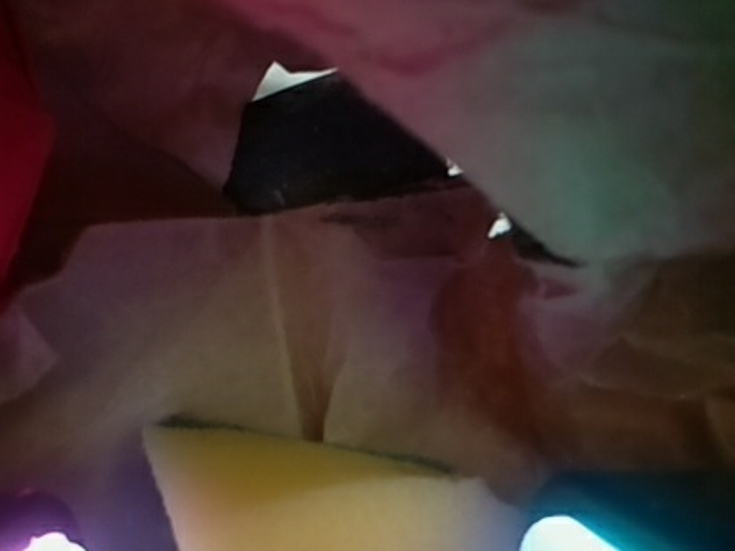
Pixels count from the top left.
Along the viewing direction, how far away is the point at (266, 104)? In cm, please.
I'd say 8.3 cm.
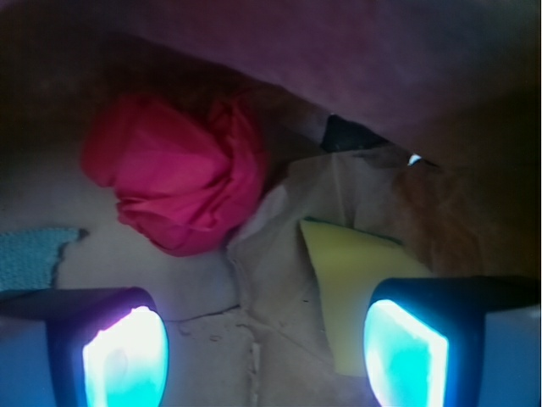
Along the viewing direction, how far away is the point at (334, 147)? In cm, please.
I'd say 12.1 cm.
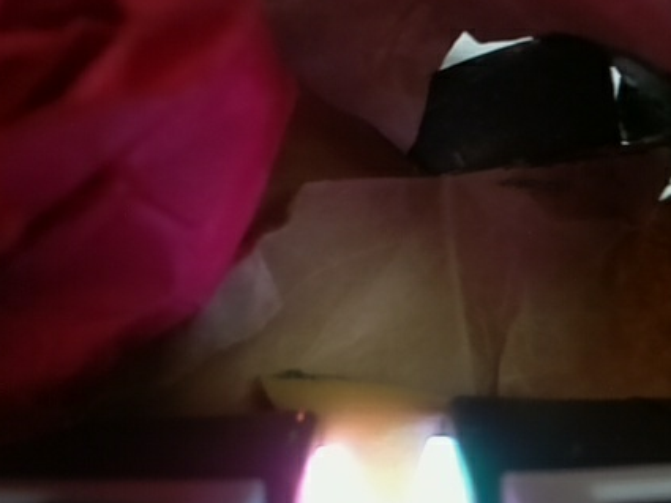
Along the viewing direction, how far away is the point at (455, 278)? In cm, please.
I'd say 8.4 cm.
